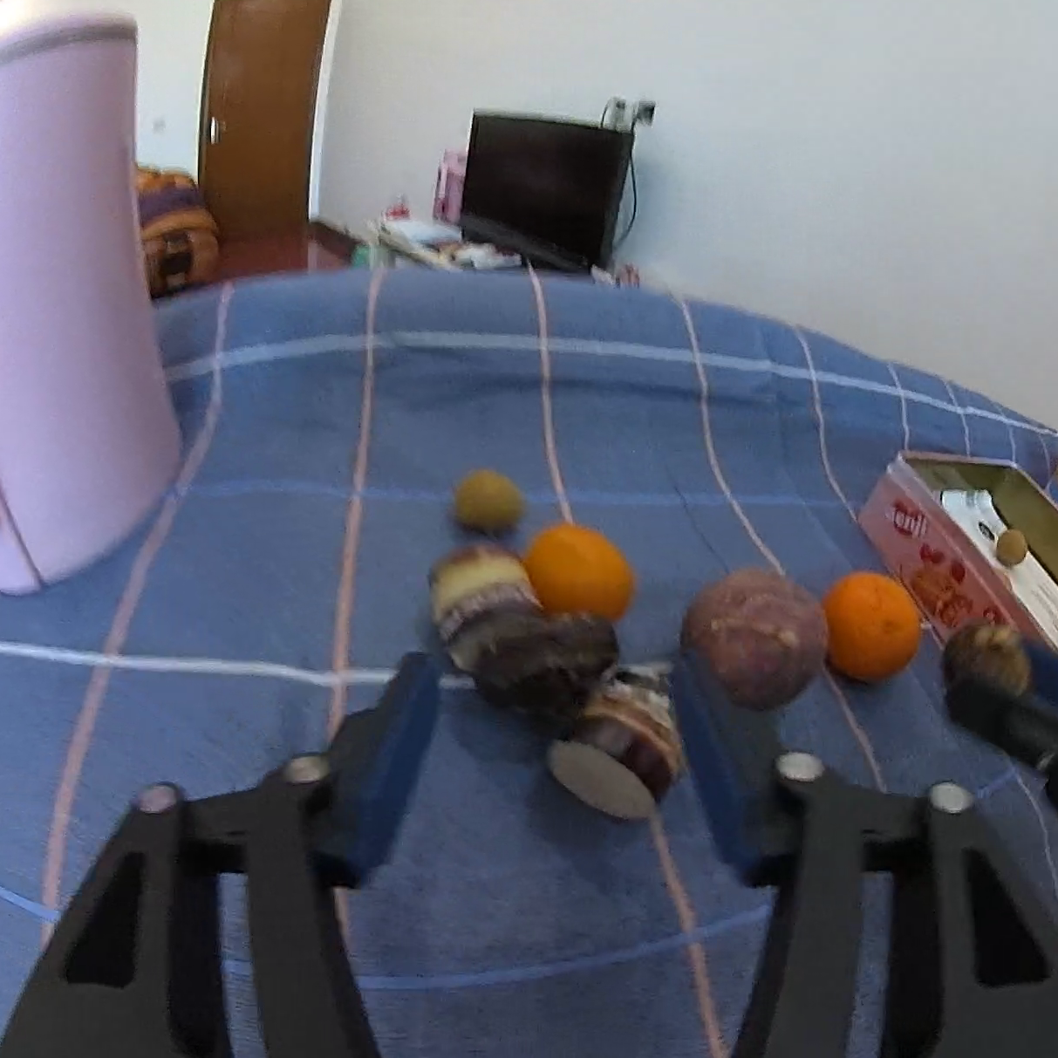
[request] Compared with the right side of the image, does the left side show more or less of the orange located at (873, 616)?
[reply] less
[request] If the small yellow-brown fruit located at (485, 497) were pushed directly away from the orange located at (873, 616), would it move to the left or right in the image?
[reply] left
